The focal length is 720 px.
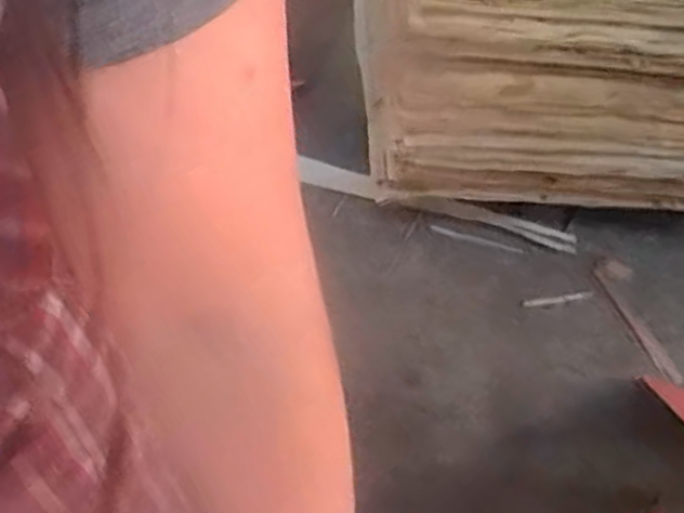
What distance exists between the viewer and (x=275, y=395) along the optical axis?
0.905ft

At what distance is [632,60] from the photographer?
1246mm

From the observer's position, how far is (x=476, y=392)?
134.6cm

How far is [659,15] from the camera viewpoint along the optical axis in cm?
119.6

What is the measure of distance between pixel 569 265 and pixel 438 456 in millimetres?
517

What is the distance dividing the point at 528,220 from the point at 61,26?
4.709ft

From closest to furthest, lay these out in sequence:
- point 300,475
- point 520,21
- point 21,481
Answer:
point 300,475, point 21,481, point 520,21

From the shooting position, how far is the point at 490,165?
1.362m

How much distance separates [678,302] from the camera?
1522 millimetres

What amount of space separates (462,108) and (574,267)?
465 mm

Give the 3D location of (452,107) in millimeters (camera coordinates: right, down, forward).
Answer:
(192, -261, 1248)

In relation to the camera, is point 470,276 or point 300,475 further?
point 470,276

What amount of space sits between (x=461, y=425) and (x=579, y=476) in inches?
8.06

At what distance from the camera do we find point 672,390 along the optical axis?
1.274 m

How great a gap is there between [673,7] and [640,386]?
2.141 ft

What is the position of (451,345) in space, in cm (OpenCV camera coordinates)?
(20.5, 16.4, 138.7)

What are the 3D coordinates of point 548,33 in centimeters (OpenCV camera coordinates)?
(34.8, -37.9, 121.1)

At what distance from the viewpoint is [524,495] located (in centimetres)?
122.9

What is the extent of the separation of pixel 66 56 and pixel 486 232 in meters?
1.420

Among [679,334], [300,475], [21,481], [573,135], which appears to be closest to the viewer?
[300,475]

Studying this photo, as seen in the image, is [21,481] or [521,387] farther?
[521,387]

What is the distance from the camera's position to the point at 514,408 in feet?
4.377
